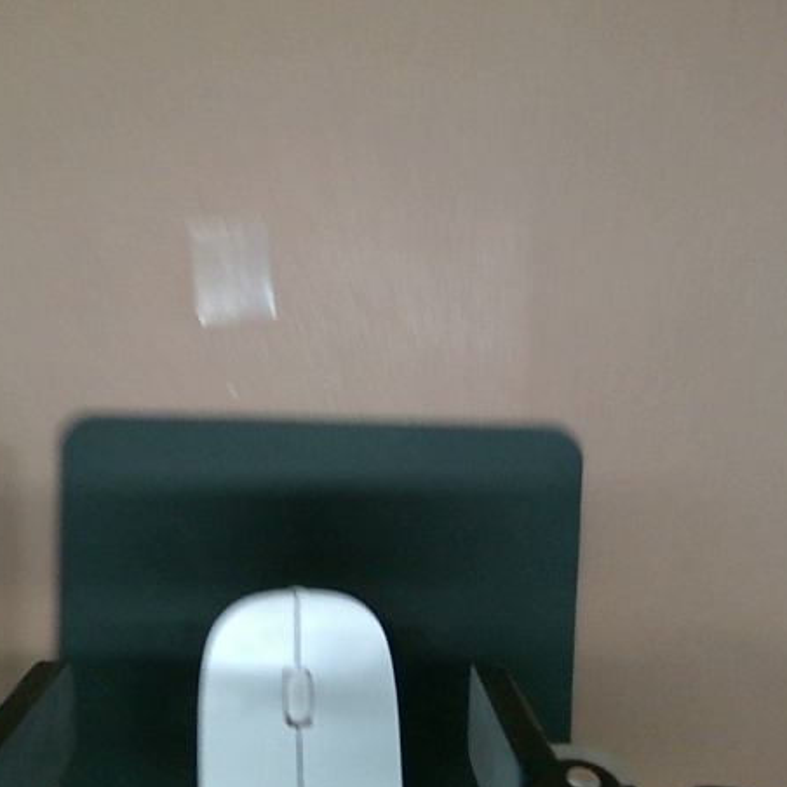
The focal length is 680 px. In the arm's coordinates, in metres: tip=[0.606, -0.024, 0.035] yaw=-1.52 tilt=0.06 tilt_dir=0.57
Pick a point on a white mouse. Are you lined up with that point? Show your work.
White mouse: pixel (296, 713)
Spot straight below the gripper: (282, 636)
Offset right in the picture: about 0.004 m
Offset up in the picture: about -0.019 m
Picture right, in the arm's axes = (cos(yaw), sin(yaw)) = (cos(-1.52), sin(-1.52)) = (0.051, -0.999)
Picture up, in the arm's axes = (-sin(yaw), cos(yaw)) = (0.999, 0.051)
Move = offset right * picture right + offset up * picture up = 0.004 * (0.051, -0.999) + (-0.019) * (0.999, 0.051) = (-0.019, -0.005) m
Goal = tip + move = (0.606, -0.024) + (-0.019, -0.005) = (0.587, -0.029) m
Distance to move = sqrt((-0.019)^2 + (-0.005)^2) = 0.01965 m
Lined up (within 0.02 m)? 0.01965 < 0.02, so yes
